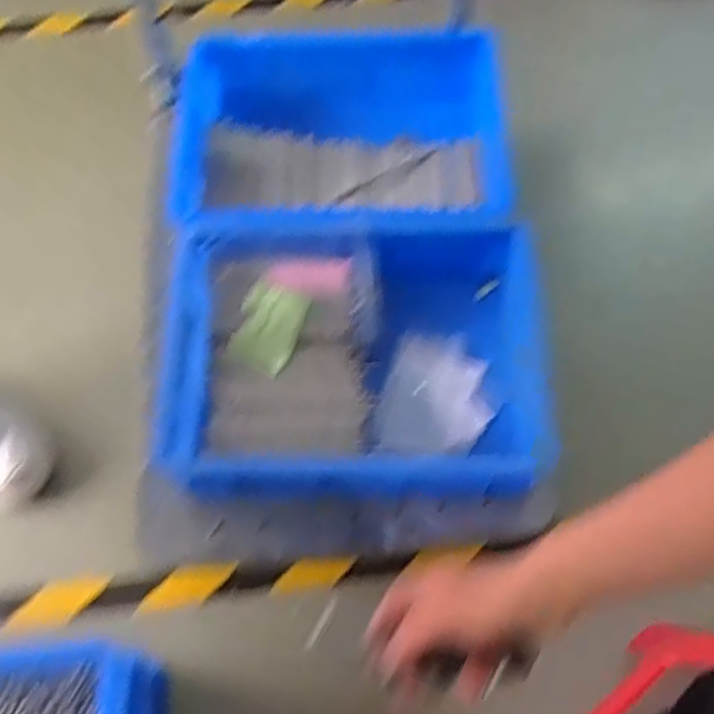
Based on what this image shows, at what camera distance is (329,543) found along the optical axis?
0.808m

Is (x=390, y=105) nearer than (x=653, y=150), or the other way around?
(x=390, y=105)

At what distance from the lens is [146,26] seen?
1010 millimetres

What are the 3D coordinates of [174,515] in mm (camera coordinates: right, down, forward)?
(-198, 172, 803)

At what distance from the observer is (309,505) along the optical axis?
2.592ft

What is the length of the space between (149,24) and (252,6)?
13.74 inches

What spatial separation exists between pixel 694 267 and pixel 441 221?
46.82 inches

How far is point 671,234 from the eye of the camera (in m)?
1.708

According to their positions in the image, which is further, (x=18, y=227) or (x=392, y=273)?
(x=18, y=227)

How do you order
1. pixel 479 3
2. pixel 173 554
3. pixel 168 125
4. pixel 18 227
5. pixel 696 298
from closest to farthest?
1. pixel 173 554
2. pixel 168 125
3. pixel 18 227
4. pixel 479 3
5. pixel 696 298

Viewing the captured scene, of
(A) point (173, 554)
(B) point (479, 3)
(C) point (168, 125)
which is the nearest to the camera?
(A) point (173, 554)

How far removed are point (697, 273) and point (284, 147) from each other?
4.101ft

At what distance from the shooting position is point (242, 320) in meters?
0.834

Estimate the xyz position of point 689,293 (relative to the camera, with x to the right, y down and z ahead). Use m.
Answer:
(0.834, -0.158, 1.858)

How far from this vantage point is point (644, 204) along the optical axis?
1.649 metres

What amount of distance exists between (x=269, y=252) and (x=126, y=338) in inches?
14.61

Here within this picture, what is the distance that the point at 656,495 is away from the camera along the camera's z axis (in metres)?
0.392

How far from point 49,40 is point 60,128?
24.7 cm

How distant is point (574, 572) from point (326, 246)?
510mm

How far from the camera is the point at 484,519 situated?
31.62 inches

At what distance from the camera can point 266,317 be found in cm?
83.2

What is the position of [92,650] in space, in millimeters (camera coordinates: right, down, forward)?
(-259, 287, 723)

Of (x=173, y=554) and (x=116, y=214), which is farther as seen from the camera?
(x=116, y=214)
